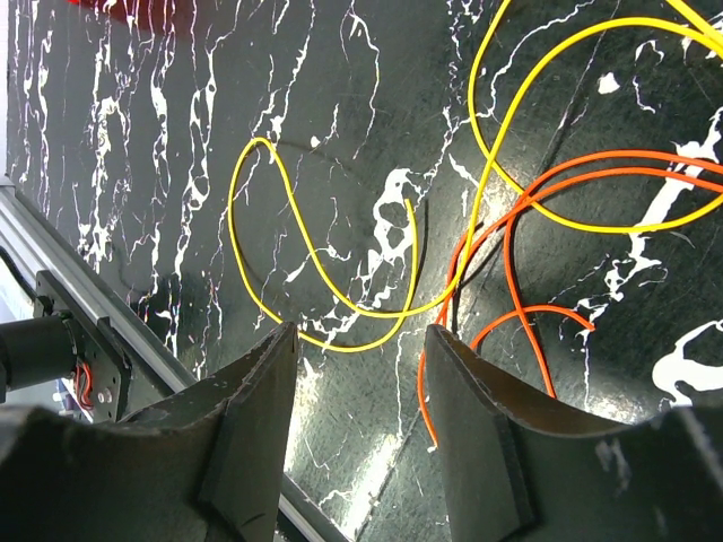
[request] Relative to pixel [637, 298], how far back does pixel [226, 264] sit? Round it.
[reply] 14 centimetres.
[request] So which is further, pixel [419, 295] or pixel [484, 388]?
[reply] Pixel [419, 295].
[request] What is the distance between the camera and pixel [604, 264]? Round it.
[reply] 16 centimetres.
[request] Let me know the depth of pixel [84, 123]. Round it.
[reply] 39 centimetres.
[request] Find the depth of pixel [427, 271]. Round it.
[reply] 20 centimetres.
[request] If you measured straight from pixel [226, 264] to pixel [604, 264] with a ruler, what would you get? Round it.
[reply] 22 centimetres.
